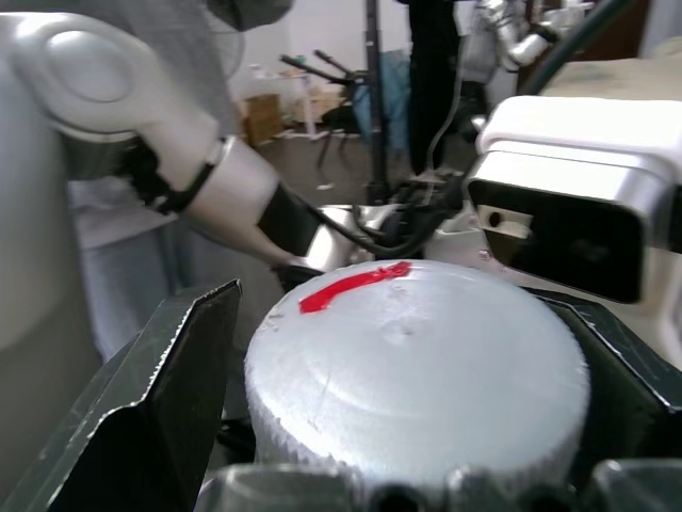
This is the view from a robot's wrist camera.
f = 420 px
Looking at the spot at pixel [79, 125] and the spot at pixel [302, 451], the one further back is the spot at pixel [79, 125].
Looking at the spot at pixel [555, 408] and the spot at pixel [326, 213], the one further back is the spot at pixel [326, 213].
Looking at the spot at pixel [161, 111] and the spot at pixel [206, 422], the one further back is the spot at pixel [161, 111].
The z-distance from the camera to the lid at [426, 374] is 0.065 m.
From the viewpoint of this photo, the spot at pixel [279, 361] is 0.068 m away.
